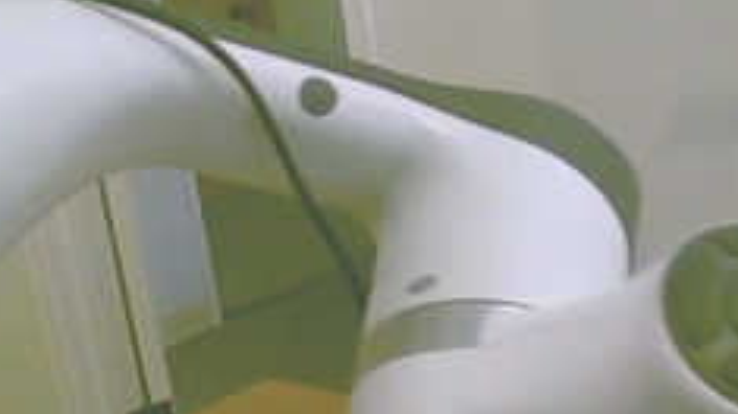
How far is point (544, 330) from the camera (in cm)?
38.6
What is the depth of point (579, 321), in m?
0.381
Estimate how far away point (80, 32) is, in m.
0.387
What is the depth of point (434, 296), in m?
0.413
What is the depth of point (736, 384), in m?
0.351
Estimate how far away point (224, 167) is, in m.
0.451
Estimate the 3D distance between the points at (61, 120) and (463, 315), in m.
0.139
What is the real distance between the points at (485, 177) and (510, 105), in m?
0.034
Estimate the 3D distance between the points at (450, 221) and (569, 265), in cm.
4.5
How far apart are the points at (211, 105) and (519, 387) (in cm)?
14.4
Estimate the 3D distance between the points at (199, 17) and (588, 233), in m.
0.155
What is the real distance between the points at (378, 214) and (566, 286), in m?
0.092
